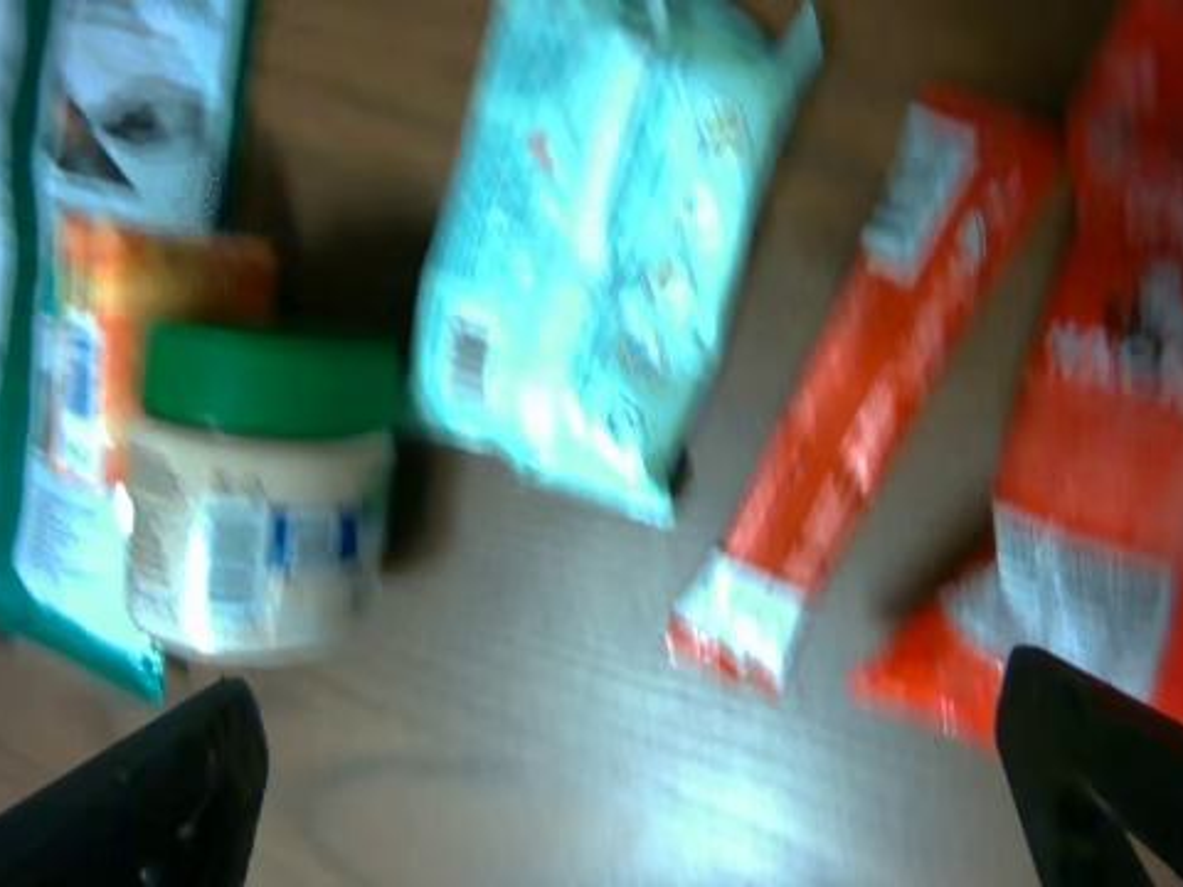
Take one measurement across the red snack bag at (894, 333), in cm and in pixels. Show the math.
Real size ≈ 15.6 cm
Edges: (731, 680), (1000, 111)
Size in the image = √((1000 − 731)² + (680 − 111)²) = 629 px
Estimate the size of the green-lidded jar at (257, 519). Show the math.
Real size ≈ 8.2 cm
Edges: (243, 662), (276, 333)
Size in the image = √((276 − 243)² + (662 − 333)²) = 331 px
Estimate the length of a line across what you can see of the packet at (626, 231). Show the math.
Real size ≈ 7.6 cm
Edges: (453, 175), (739, 268)
Size in the image = √((739 − 453)² + (268 − 175)²) = 301 px
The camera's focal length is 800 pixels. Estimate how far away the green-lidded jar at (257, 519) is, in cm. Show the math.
Distance = focal length × real size ÷ size in the image = 800 × 8.2 ÷ 331 = 19.8 cm
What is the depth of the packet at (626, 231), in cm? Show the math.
Distance = focal length × real size ÷ size in the image = 800 × 7.6 ÷ 301 = 20.2 cm
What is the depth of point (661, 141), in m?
0.189
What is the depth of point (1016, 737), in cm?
9.2
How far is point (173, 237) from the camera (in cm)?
21.9
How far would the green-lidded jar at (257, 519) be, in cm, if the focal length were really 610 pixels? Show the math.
Distance = focal length × real size ÷ size in the image = 610 × 8.2 ÷ 331 = 15.1 cm
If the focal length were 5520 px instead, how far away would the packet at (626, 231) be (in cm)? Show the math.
Distance = focal length × real size ÷ size in the image = 5520 × 7.6 ÷ 301 = 139.4 cm
